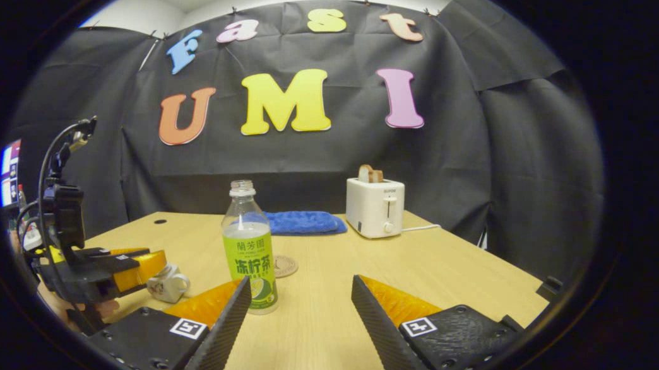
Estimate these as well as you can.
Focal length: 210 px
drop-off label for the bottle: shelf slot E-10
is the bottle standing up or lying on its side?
standing upright
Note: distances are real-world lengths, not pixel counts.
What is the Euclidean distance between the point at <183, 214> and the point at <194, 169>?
Roughly 236 millimetres.
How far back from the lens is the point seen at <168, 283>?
Roughly 190 millimetres.
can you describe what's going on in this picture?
a gripper with black and orange fingers is reaching toward a drink bottle with a green label. behind it there's a blue cloth and a white toaster with bread in it, and big colorful letters spelling "fast umi" hang on a black backdrop.
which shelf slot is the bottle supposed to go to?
the bottle should go to shelf slot E-10.
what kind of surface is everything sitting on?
it's all on a light wood-look table.
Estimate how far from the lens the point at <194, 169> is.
Roughly 743 millimetres.
